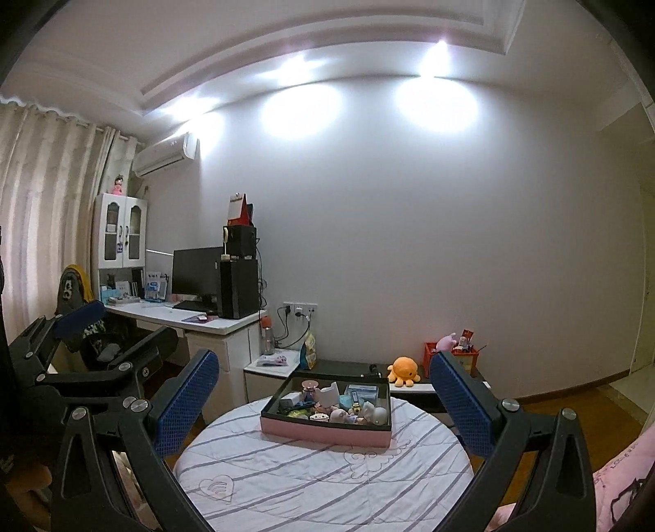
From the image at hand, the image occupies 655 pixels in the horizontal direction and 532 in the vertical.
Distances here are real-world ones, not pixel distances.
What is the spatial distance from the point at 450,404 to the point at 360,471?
1.260 feet

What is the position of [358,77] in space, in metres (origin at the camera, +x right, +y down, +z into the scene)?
(0.287, -1.593, 1.489)

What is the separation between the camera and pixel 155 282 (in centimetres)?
199.7

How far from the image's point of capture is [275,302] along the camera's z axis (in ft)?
5.69

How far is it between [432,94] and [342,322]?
71.44 inches

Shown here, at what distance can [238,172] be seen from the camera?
1.76m

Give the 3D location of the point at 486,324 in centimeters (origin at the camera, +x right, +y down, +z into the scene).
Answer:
(108.7, 29.1, 139.8)

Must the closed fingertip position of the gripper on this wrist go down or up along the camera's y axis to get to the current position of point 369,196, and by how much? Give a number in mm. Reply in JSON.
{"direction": "up", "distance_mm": 573}

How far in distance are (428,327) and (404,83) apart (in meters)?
1.80

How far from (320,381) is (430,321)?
1.08 meters

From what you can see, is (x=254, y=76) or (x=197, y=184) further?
(x=197, y=184)

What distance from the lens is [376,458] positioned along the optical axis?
0.39 meters

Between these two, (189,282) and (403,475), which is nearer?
(403,475)

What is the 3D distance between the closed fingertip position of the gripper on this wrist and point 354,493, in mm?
355

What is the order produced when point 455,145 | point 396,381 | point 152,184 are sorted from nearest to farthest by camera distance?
point 396,381, point 455,145, point 152,184

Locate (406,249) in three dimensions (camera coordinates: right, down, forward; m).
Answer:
(0.526, -0.190, 1.504)

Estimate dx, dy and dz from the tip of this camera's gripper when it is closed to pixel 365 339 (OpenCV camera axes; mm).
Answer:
(282, 348, 1468)

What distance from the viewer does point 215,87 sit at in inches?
59.13

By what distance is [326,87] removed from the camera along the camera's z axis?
1.56 meters

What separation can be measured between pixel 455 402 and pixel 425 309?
152.8 centimetres

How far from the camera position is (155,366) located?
0.11m

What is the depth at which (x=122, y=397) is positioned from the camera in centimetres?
7.3

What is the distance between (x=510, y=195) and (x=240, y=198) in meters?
1.82

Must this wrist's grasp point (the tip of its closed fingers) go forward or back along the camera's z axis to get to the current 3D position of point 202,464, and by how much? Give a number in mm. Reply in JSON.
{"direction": "forward", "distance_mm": 206}

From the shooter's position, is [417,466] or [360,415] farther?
[360,415]

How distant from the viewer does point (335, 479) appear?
0.33 meters

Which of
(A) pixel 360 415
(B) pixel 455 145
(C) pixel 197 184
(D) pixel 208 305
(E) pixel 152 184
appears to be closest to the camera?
(A) pixel 360 415
